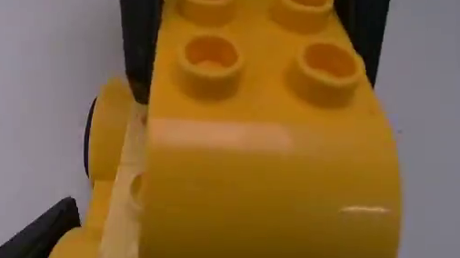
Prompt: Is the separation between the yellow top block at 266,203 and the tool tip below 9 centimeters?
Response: Yes

